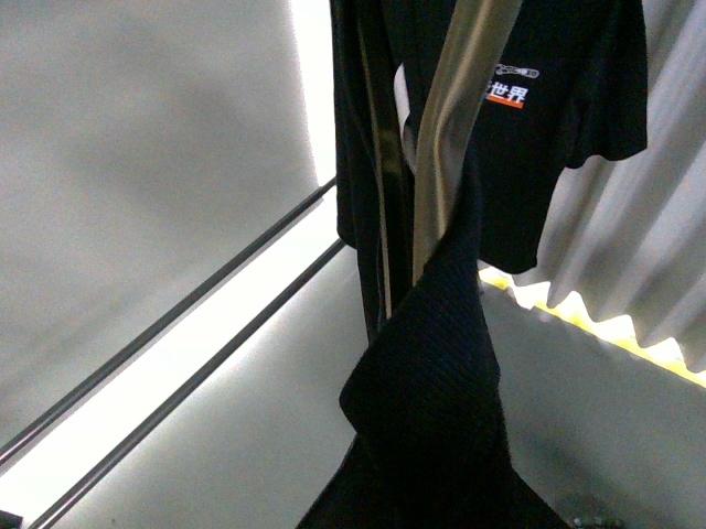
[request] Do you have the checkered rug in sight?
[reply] nope
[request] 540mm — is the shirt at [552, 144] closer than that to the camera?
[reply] nope
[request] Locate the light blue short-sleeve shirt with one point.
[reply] I'd need a view that shows the light blue short-sleeve shirt, and this one doesn't.
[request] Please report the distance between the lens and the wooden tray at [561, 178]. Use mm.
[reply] I'd need a view that shows the wooden tray, and this one doesn't.
